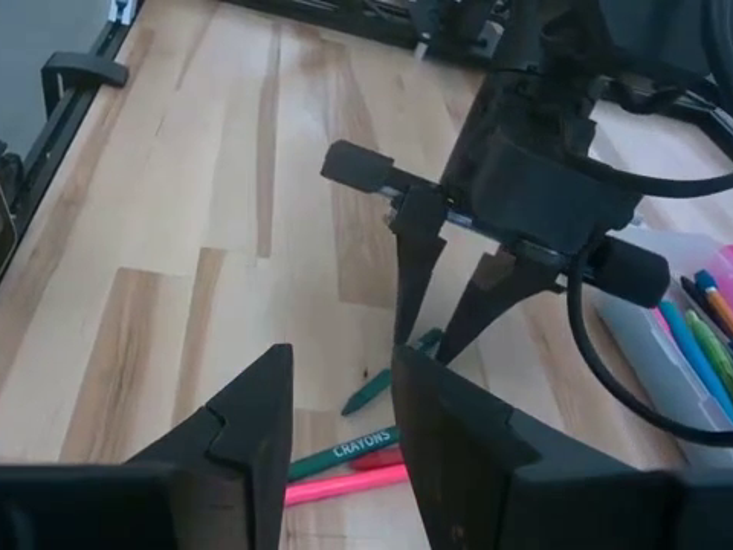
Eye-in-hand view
(1) If the gripper drifted off the pink pencil seen at 319,489 and ended up over the orange pencil seen at 703,277, which way did it drift, right or left?
Solution: Right
(2) From the camera's view, to sweep the orange pencil seen at 703,277 away from the gripper, do you sweep to the right?
Solution: Yes
(3) If the photo is revealed on screen with a downward wipe, which of the orange pencil seen at 703,277 or the pink pencil seen at 319,489 shows up first?
Solution: The orange pencil
(4) Rebuilding this photo as paper cutout layers, should the orange pencil seen at 703,277 be placed behind the pink pencil seen at 319,489?
Solution: Yes
